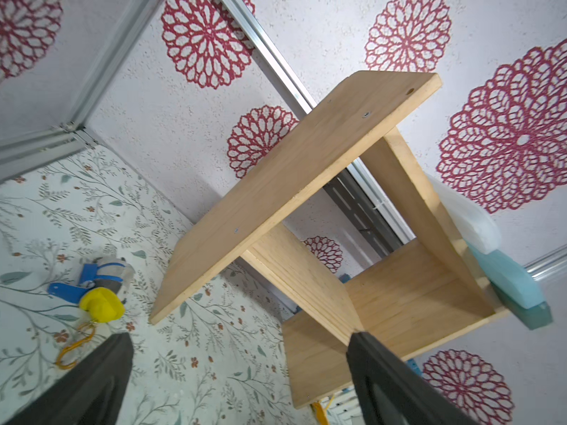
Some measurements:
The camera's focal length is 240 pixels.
how far away is the spot at 400,221 from the camera in this shot
Answer in centimetres. Answer in a sentence.
=> I'd say 69.5 cm.
Need depth of the spot at 479,391 from the camera. Answer in centimetres. Tell me briefly.
=> Looks like 77.8 cm.
Is the spot at 73,355 more remote from the camera than the spot at 382,319?
=> no
The spot at 24,120 or the spot at 24,27: which one is nearer the camera? Answer in a sentence.
=> The closer one is the spot at 24,27.
How far does the camera sit from the spot at 425,166 in centimetres? Tell me briefly.
=> 69.6 cm or so.
